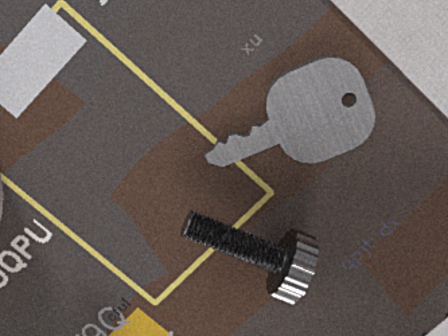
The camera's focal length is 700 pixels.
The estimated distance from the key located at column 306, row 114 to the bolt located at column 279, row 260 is 3.9cm.
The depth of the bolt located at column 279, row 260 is 18.7cm.
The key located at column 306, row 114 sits 18.3cm from the camera.
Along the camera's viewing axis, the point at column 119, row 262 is 19.9cm out.
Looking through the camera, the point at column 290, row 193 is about 19.4cm away.
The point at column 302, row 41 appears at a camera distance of 18.0cm.
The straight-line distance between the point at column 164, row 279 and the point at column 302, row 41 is 7.8cm.
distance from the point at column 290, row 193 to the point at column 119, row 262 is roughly 5.3cm
